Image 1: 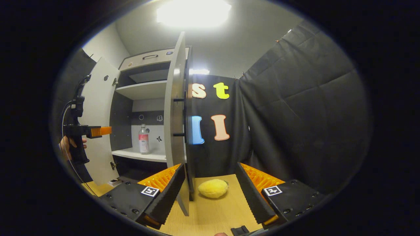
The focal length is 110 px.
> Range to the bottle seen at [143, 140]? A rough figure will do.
Looks like 513 millimetres.
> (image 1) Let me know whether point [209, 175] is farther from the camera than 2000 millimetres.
nope
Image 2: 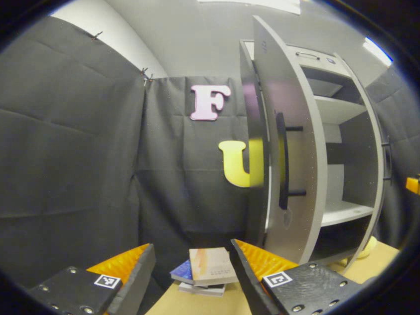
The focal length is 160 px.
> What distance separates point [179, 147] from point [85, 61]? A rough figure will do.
About 815 millimetres.
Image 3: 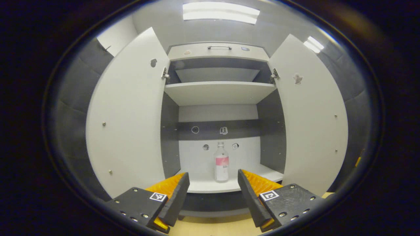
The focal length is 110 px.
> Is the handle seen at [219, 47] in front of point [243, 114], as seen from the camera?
yep
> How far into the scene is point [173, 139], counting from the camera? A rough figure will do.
Somewhere near 499 millimetres.
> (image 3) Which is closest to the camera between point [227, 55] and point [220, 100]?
Point [227, 55], by the look of it.
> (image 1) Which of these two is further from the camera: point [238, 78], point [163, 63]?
The more distant is point [238, 78].
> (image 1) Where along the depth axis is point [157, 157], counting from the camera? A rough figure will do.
It's roughly 491 millimetres from the lens.
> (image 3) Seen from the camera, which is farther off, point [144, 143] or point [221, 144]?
Probably point [221, 144].
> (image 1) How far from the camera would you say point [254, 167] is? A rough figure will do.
It's about 931 millimetres away.
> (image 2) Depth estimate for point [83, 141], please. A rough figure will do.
Roughly 523 millimetres.
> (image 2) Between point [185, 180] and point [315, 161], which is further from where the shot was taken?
Point [185, 180] is more distant.
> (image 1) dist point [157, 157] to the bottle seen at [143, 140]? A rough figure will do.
Around 143 millimetres.
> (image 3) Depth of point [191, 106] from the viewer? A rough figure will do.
628 millimetres from the camera.
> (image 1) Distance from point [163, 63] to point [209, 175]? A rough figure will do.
approx 1190 millimetres
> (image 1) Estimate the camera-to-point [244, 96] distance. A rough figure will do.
1182 millimetres, roughly.
